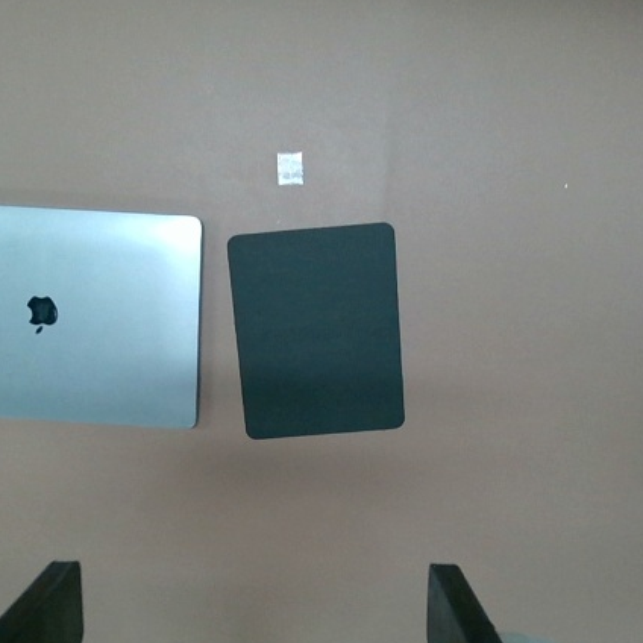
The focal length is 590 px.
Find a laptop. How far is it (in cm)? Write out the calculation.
Pixel: (37, 311)
Edge pixels: (36, 417), (48, 208)
Size in the image = sqrt((48 - 36)**2 + (417 - 208)**2) = 209 px
Physical size ~ 20.8 cm
Depth = focal length * physical size / size in the image = 590 * 20.8 / 209 = 58.7 cm
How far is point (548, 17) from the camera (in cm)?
53.8
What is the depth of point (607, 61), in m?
0.544
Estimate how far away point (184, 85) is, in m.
0.550
